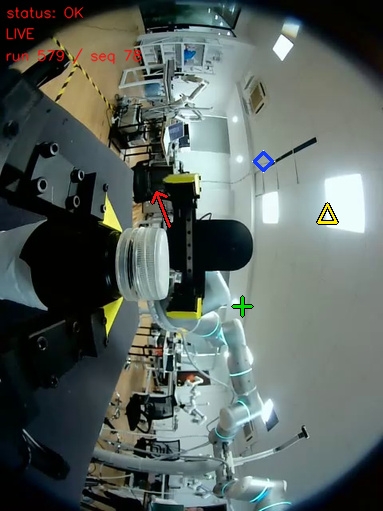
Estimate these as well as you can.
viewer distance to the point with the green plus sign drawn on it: 3.7m.
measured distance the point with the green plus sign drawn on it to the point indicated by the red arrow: 3.1m.
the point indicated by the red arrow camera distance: 2.2m.
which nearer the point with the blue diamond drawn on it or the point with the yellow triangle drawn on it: The point with the yellow triangle drawn on it.
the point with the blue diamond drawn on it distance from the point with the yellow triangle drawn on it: 1.9m.
